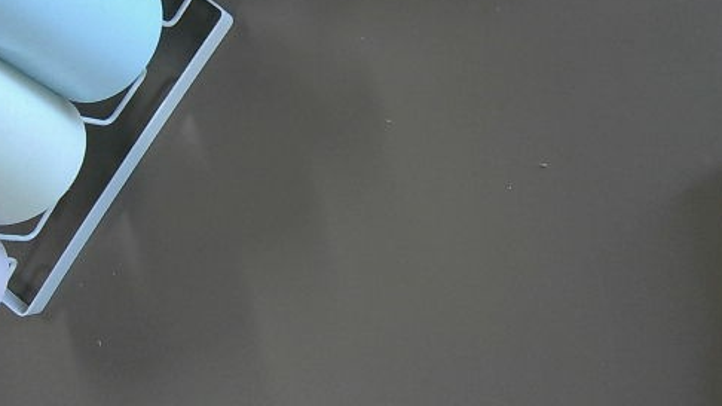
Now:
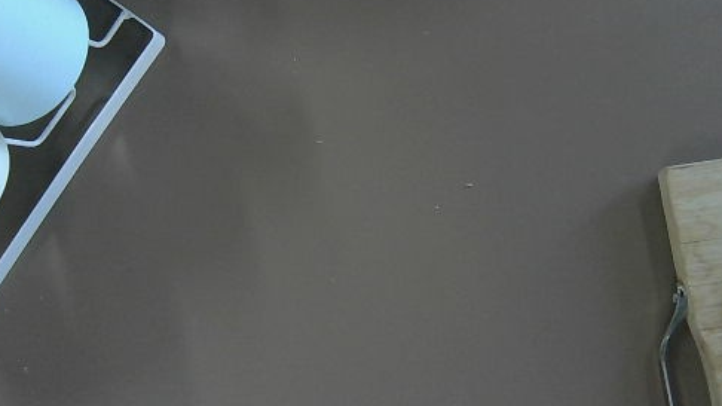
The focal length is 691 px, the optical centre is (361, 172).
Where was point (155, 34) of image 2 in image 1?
[223, 14]
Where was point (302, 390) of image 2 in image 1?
[370, 370]
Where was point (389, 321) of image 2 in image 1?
[459, 303]
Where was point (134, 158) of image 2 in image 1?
[203, 137]
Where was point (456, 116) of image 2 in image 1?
[530, 94]
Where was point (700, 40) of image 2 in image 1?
out of view
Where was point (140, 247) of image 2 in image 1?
[209, 225]
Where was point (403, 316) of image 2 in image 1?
[473, 297]
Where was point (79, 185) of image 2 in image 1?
[150, 163]
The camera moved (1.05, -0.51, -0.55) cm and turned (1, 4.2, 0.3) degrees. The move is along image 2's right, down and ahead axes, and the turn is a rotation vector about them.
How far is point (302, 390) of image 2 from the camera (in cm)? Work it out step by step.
Same point in image 1: (370, 370)
Lens distortion: small
With the camera's turn undone = (370, 370) rotated by (-1, -4.2, -0.3) degrees = (320, 384)
Shift in x = 320 - 302 = 18 px
Pixels from centre = 320 - 361 = -41 px
Depth = (focal length * move right - pixels from centre * move ahead) / shift = (691 * 1.05 - (-41) * (-0.55)) / 18 = (725.55 - 22.55) / 18 = 703 / 18 = 39.1 cm
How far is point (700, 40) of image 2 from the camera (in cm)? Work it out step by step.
Same point in image 1: out of view, so can't triangulate
Depth by eye ~ 37.8 cm
